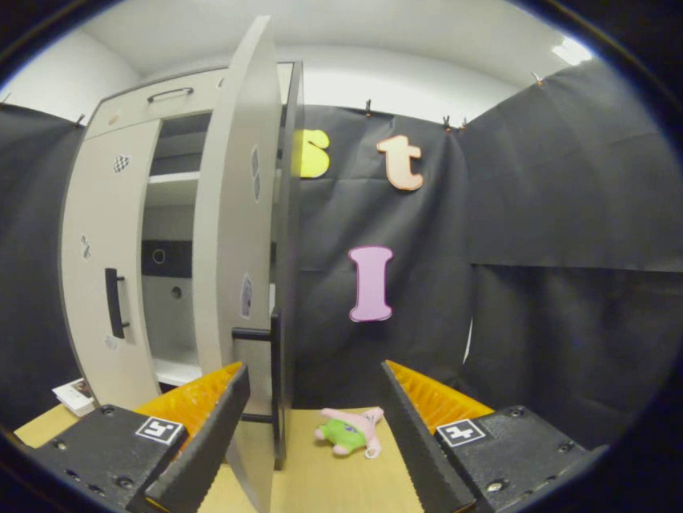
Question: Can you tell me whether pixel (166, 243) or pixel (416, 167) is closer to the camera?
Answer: pixel (166, 243)

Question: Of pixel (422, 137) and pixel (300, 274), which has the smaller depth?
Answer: pixel (300, 274)

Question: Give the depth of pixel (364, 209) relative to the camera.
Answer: 97.7 cm

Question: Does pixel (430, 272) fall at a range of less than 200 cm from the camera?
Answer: yes

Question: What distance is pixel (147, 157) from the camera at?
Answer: 35.1 cm

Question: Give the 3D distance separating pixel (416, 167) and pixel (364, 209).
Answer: 35.9 cm

